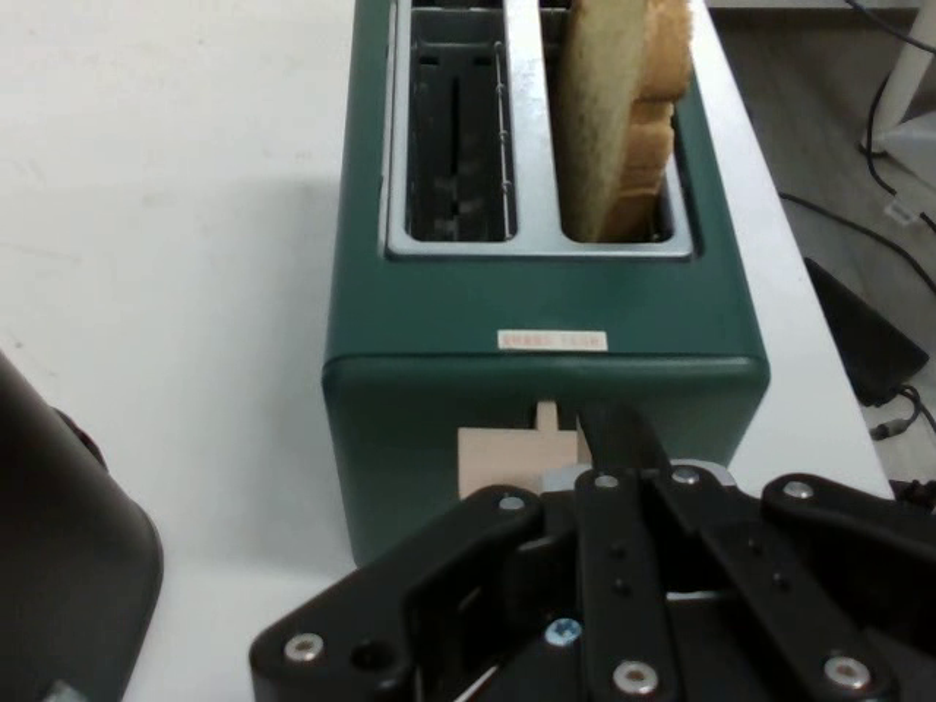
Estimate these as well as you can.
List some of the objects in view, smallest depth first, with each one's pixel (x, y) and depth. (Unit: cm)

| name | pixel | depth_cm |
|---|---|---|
| green toaster | [461, 297] | 25.0 |
| bread slice | [623, 66] | 27.3 |
| black power adapter | [876, 357] | 103.4 |

